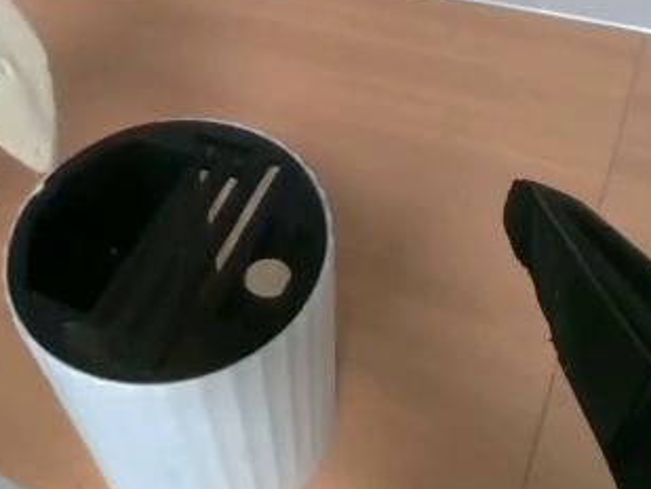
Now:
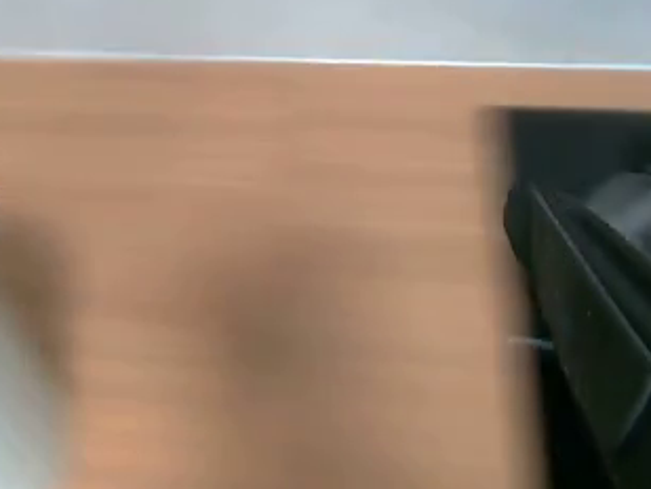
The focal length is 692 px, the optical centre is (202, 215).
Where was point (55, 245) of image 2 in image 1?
[357, 181]
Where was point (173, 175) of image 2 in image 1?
[506, 130]
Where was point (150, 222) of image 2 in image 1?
[472, 180]
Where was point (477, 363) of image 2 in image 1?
out of view
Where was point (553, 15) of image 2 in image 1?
out of view
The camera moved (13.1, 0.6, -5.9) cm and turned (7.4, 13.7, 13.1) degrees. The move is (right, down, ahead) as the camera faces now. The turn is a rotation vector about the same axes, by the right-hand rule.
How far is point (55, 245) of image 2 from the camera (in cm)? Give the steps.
Match in image 1: (357, 181)
Lens distortion: small
Corrected for the turn = (357, 181) rotated by (-7.4, -13.7, -13.1) degrees = (189, 255)
Shift in x = 189 - 55 = 134 px
Pixels from centre = 189 - 202 = -13 px
Depth = (focal length * move right - pixels from centre * move ahead) / shift = (692 * 13.1 - (-13) * (-5.9)) / 134 = (9065.2 - 76.7) / 134 = 8988.5 / 134 = 67.1 cm
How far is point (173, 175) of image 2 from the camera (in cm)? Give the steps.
Match in image 1: (506, 130)
Lens distortion: small
Corrected for the turn = (506, 130) rotated by (-7.4, -13.7, -13.1) degrees = (308, 179)
Shift in x = 308 - 173 = 135 px
Pixels from centre = 308 - 202 = 106 px
Depth = (focal length * move right - pixels from centre * move ahead) / shift = (692 * 13.1 - 106 * (-5.9)) / 135 = (9065.2 - (-625.4)) / 135 = 9690.6 / 135 = 71.8 cm
